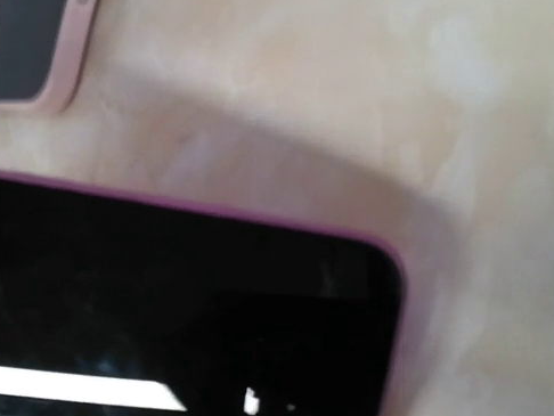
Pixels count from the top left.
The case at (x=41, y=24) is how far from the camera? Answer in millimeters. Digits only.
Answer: 219
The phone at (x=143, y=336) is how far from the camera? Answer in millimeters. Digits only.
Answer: 130
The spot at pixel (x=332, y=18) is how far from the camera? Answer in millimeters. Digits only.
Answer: 156
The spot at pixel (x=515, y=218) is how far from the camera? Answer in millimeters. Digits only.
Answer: 121
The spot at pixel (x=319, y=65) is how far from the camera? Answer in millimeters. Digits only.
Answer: 156
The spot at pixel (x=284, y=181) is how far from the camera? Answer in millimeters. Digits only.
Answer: 158
